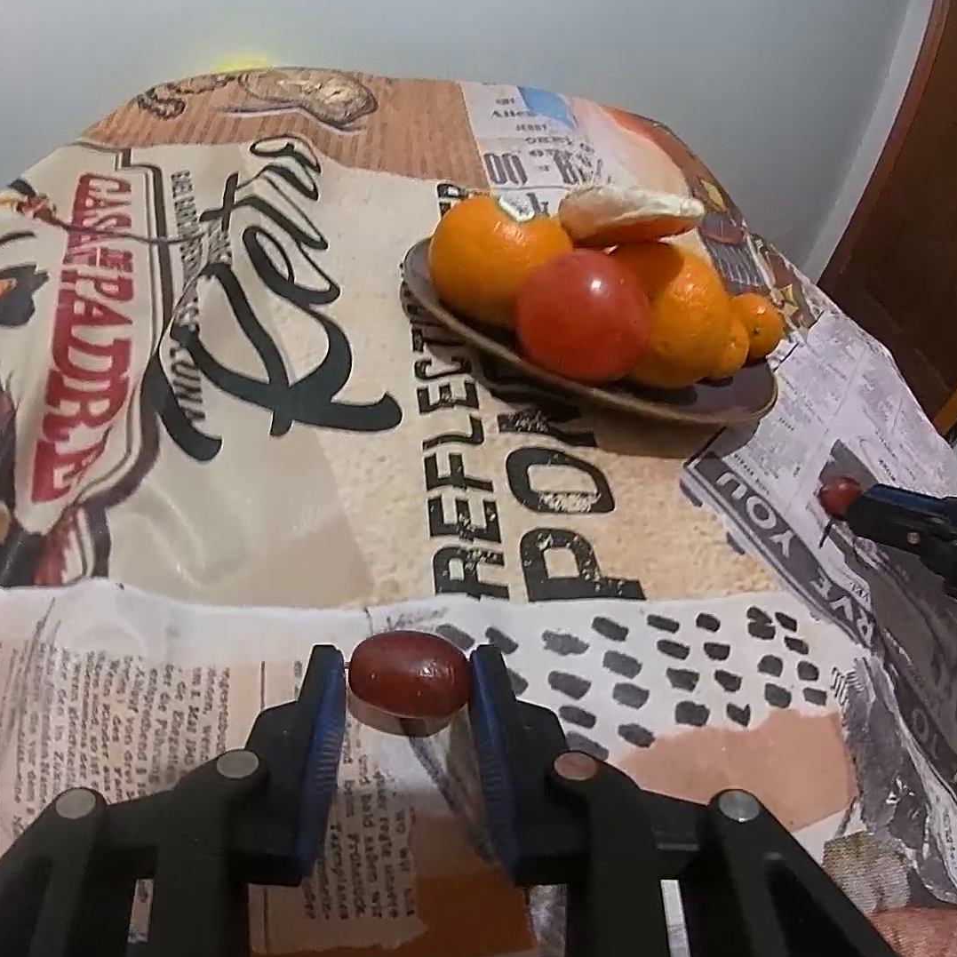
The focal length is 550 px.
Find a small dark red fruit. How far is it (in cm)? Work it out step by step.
Position in the image: (409, 675)
Edges: (401, 716), (419, 632)
Size in the image = √((419 - 401)² + (716 - 632)²) = 86 px
Real size ≈ 1.9 cm
Distance from the camera = focal length · real size / size in the image = 550 · 1.9 / 86 = 12.2 cm
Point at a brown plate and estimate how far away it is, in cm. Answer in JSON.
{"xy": [719, 394], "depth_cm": 22.1}
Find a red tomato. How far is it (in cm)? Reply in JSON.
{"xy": [581, 312], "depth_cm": 16.0}
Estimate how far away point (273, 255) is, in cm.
23.7
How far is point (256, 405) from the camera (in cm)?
18.9
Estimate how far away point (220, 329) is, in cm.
20.0
